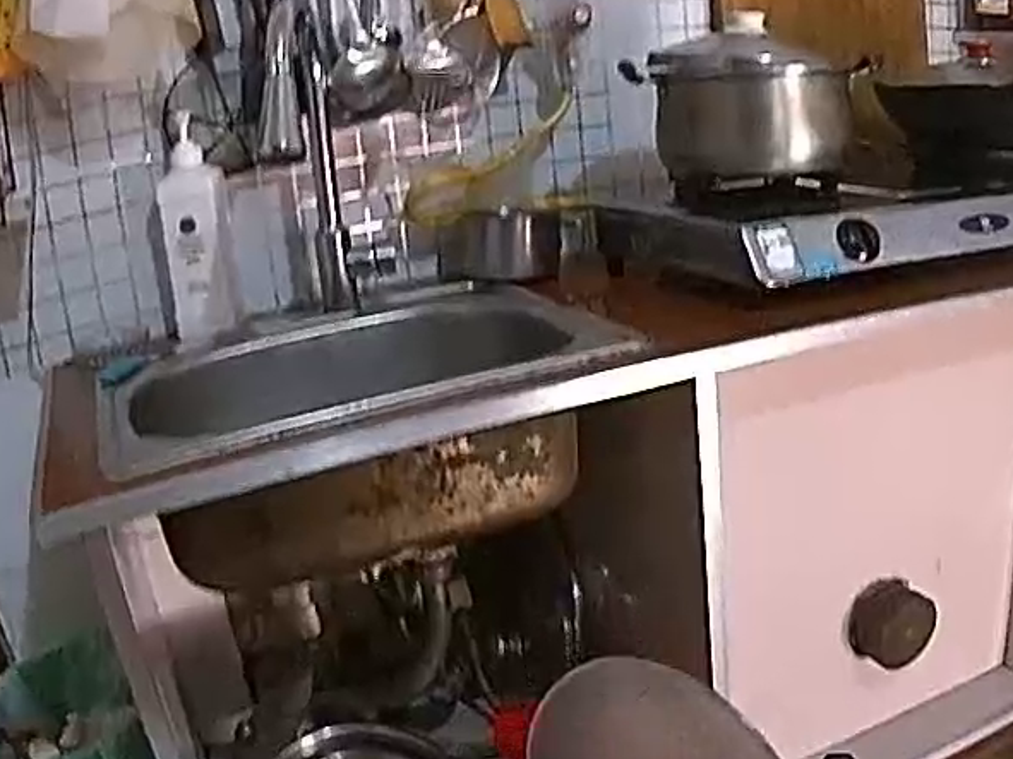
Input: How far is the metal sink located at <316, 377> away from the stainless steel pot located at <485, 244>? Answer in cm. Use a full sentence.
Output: The metal sink located at <316, 377> and the stainless steel pot located at <485, 244> sit about 41.3 centimeters from each other.
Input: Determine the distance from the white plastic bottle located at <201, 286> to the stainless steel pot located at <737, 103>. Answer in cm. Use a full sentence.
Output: distance from the white plastic bottle located at <201, 286> to the stainless steel pot located at <737, 103> is roughly 68.5 centimeters
